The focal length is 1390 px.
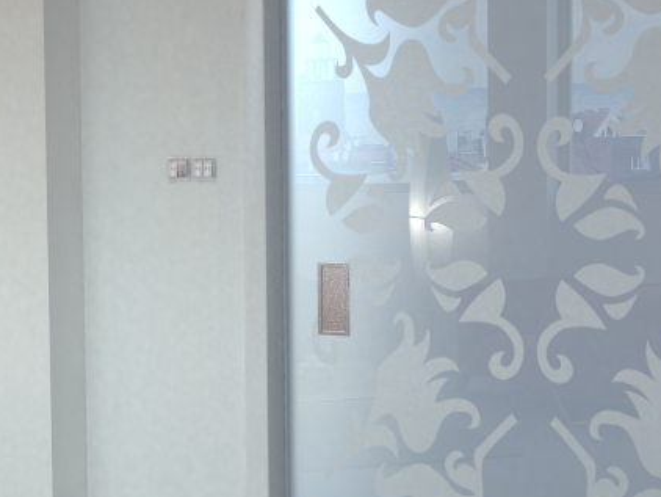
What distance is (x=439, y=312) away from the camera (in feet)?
13.5

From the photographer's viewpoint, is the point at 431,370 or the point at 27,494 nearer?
the point at 431,370

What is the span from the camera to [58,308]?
14.4ft

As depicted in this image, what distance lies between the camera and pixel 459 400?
13.5ft

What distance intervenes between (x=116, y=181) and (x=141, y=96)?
29 centimetres

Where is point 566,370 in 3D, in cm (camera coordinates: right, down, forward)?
(65, 34, 398)

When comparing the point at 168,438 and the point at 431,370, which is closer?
the point at 431,370

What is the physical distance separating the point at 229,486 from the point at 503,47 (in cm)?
157

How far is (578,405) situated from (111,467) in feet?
5.01

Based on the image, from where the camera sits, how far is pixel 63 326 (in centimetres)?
441

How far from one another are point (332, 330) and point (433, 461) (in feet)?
1.60

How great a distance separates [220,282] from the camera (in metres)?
4.31

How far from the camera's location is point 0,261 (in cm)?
440

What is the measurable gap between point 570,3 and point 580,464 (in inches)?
50.1

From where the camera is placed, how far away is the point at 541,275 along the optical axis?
3.99 meters

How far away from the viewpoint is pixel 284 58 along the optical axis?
429 centimetres

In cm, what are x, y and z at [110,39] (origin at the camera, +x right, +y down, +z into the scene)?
(-71, -67, 441)

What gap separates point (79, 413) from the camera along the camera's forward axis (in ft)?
14.8

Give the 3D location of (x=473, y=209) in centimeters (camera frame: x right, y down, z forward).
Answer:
(40, -11, 405)

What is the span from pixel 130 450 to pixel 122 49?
130 centimetres
